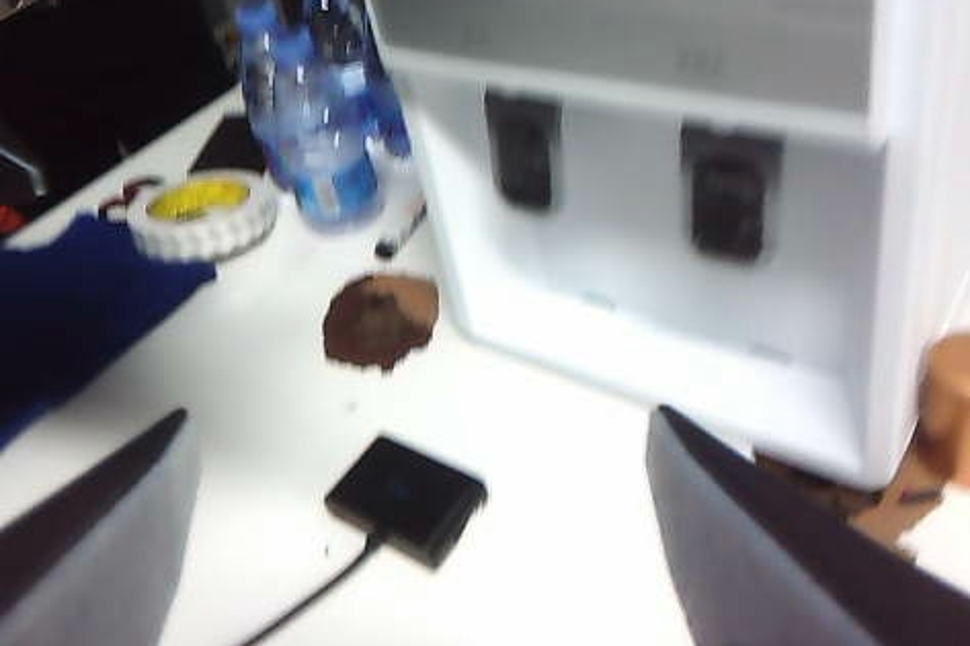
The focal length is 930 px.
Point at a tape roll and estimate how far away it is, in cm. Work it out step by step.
Position in the image: (210, 218)
Endpoints: (128, 215), (275, 215)
Apparent size = 275 − 128 = 147 px
Actual size ≈ 11.4 cm
Depth = focal length × actual size / apparent size = 930 × 11.4 / 147 = 72.1 cm
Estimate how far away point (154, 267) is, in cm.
70.6
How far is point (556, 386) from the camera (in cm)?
54.3
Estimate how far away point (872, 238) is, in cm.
38.4
